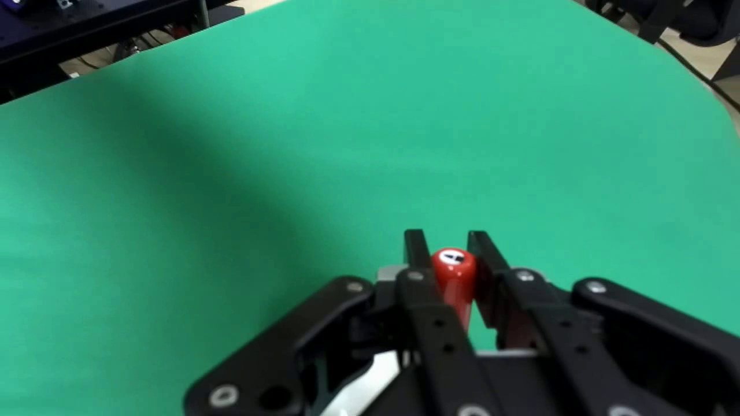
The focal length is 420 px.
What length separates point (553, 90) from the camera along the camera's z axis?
1.619ft

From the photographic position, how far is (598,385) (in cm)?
7.6

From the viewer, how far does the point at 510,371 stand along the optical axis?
91mm

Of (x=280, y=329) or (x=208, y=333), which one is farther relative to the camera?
(x=208, y=333)

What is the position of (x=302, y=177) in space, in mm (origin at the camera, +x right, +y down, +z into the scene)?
(-64, -30, 392)

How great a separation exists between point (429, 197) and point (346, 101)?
0.428 feet

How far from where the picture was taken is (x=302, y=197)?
0.384m

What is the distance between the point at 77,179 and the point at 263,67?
195mm

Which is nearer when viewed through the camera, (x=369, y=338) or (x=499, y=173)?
(x=369, y=338)

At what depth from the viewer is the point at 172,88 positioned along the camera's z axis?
40.0 cm

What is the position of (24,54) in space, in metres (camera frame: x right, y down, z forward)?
(-0.326, -0.146, 0.398)

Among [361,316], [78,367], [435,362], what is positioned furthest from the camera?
[78,367]

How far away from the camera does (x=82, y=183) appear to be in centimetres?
35.0

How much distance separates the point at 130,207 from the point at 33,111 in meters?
0.124

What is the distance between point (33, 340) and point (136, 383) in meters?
0.079

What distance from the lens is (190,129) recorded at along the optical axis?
38.7cm

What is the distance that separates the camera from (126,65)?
1.317ft

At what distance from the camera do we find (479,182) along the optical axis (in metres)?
0.428

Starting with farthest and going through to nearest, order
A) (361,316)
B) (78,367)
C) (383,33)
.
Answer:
(383,33) > (78,367) > (361,316)

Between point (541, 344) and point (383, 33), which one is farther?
point (383, 33)

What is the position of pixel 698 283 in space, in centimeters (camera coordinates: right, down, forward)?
(33.1, 7.5, 43.2)

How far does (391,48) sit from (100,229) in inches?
13.20

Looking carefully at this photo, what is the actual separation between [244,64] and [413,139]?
186 mm
